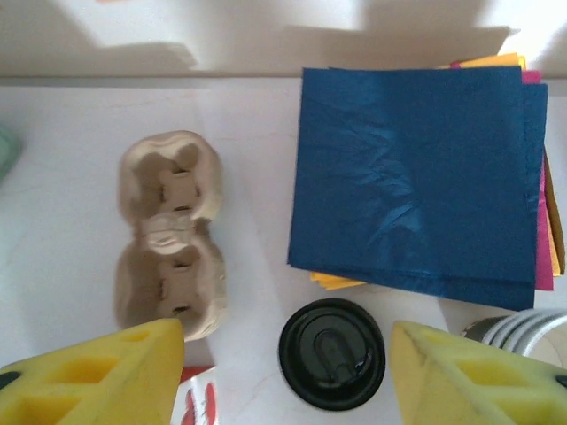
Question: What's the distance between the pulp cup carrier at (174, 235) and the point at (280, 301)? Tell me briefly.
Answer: Best guess: 5.2 inches.

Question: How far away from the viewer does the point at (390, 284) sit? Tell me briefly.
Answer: The camera is 11.7 inches from the point at (390, 284).

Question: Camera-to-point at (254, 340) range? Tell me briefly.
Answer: Around 14.5 inches.

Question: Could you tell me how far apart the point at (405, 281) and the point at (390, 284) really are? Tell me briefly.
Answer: That's roughly 0.5 inches.

